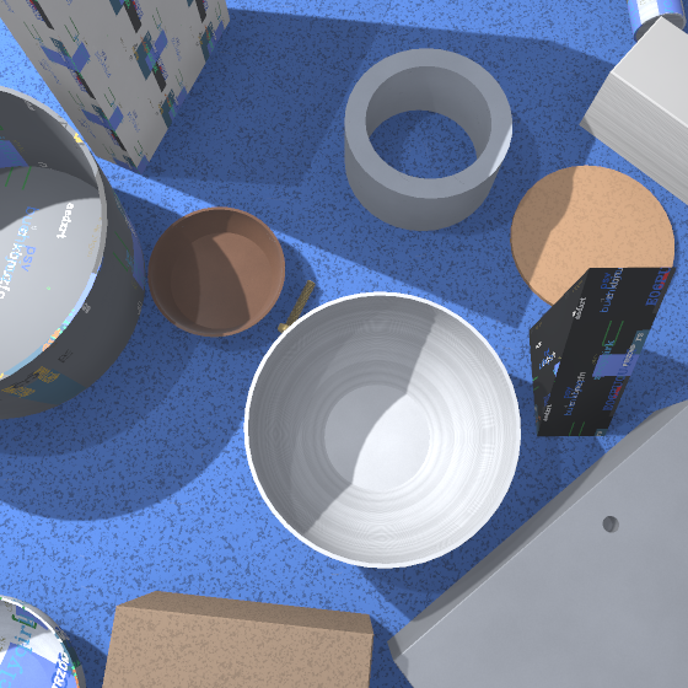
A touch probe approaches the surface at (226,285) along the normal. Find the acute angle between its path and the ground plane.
90°.
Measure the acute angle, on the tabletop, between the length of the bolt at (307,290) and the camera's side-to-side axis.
64°.
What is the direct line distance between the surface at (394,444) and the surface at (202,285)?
0.156 m.
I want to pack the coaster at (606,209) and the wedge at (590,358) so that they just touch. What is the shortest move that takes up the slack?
0.007 m.
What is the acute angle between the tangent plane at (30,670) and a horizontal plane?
0°.
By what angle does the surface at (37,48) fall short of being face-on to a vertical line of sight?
90°.
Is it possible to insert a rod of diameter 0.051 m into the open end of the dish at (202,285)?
Yes.
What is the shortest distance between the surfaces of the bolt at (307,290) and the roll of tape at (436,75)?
0.062 m.
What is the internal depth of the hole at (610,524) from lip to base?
0.010 m.
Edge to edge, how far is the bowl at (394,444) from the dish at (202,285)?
0.034 m.
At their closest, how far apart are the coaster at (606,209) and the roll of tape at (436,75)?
0.021 m.
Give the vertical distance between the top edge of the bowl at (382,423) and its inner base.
0.061 m.
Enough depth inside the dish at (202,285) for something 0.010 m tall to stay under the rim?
Yes.
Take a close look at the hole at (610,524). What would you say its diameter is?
0.008 m.
